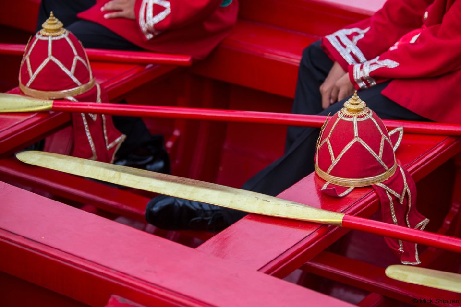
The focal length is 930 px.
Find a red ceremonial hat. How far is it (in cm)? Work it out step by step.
Position in the image: (369, 166)
Edge pixels: (335, 114), (419, 262)
Size in pixels = sqrt((419 - 335)^2 + (262 - 114)^2) = 170 px
Actual size: about 41.9 cm
Depth = focal length * actual size / size in pixels = 930 * 41.9 / 170 = 229.2 cm
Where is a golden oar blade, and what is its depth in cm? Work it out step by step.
Position in the image: (181, 186)
Edge pixels: (18, 153), (340, 220)
Size in pixels = sqrt((340 - 18)^2 + (220 - 153)^2) = 329 px
Actual size: about 80.7 cm
Depth = focal length * actual size / size in pixels = 930 * 80.7 / 329 = 228.1 cm
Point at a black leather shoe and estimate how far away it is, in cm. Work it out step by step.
Position in the image: (184, 214)
Edge pixels: (145, 209), (228, 225)
Size in pixels = sqrt((228 - 145)^2 + (225 - 209)^2) = 85 px
Actual size: about 25.7 cm
Depth = focal length * actual size / size in pixels = 930 * 25.7 / 85 = 281.2 cm
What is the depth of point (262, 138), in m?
3.48
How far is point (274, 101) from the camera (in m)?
3.40
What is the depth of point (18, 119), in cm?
254.9
